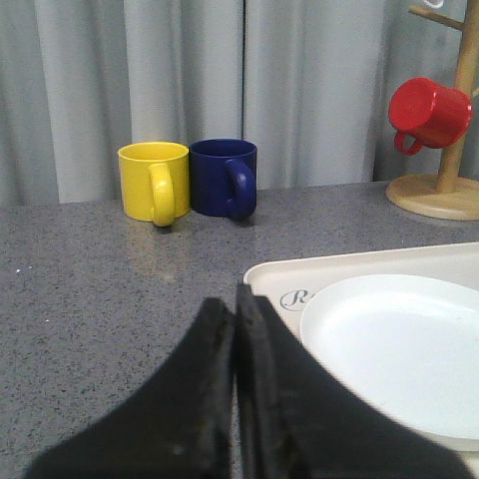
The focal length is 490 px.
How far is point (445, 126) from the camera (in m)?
0.57
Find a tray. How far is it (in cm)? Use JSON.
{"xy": [288, 283], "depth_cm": 47.5}
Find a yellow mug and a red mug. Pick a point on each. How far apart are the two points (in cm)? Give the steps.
Yellow mug: at (154, 167), depth ~ 57.9 cm
Red mug: at (430, 112), depth ~ 55.2 cm
Difference across the image ~ 32.0 cm
Depth difference = 57.9 - 55.2 = 2.7 cm
Distance = sqrt(difference across the image**2 + depth difference**2) = sqrt(32.0**2 + 2.7**2) = 32.1 cm
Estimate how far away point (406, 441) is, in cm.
6.1
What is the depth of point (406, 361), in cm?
37.1
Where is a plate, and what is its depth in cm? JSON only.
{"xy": [450, 361], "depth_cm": 37.0}
